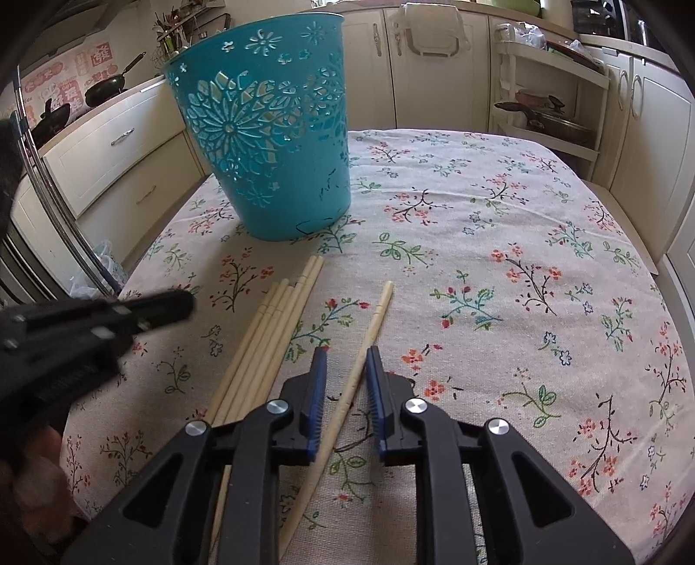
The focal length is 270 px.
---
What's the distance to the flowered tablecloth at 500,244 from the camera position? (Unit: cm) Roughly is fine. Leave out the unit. 16
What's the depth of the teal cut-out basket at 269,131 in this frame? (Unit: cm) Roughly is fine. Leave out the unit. 13
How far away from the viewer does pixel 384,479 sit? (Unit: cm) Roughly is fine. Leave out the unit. 9
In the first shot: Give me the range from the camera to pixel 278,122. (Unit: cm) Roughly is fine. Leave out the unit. 13
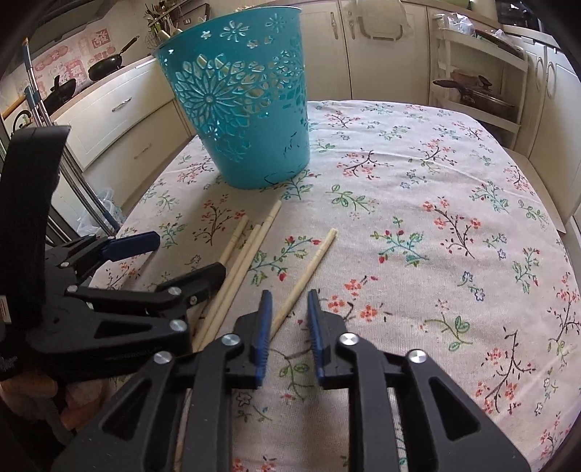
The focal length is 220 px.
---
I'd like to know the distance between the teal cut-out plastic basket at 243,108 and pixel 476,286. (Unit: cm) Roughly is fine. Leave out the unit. 20
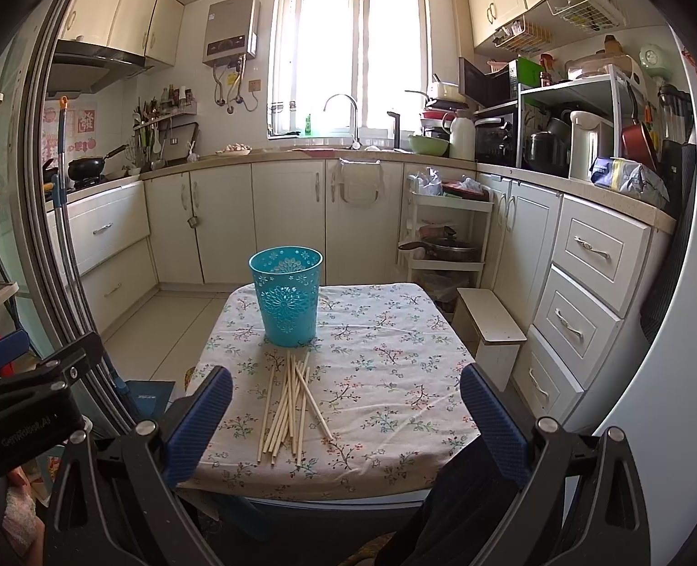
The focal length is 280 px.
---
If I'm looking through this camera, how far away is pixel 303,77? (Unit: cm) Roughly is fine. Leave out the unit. 149
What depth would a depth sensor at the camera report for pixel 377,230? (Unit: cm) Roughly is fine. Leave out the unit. 135
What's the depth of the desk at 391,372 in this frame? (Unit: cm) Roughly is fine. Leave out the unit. 44
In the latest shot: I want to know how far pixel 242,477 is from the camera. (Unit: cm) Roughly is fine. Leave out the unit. 26
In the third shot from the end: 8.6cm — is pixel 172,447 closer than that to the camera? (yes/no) Yes.
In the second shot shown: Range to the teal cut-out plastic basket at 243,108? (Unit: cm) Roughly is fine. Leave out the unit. 14
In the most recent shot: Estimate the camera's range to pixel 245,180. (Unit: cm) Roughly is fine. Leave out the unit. 125
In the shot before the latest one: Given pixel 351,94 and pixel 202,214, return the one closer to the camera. pixel 202,214
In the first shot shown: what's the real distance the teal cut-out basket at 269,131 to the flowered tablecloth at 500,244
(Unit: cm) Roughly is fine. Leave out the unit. 17
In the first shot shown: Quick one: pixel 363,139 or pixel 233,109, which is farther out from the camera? pixel 363,139
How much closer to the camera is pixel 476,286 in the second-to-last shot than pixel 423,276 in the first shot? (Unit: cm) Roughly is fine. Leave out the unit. 5
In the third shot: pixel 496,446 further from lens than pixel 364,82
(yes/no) No.
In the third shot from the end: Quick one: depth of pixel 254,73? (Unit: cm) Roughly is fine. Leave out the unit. 10
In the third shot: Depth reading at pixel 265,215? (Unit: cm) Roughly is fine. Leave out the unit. 133
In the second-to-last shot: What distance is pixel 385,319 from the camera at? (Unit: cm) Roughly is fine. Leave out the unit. 11
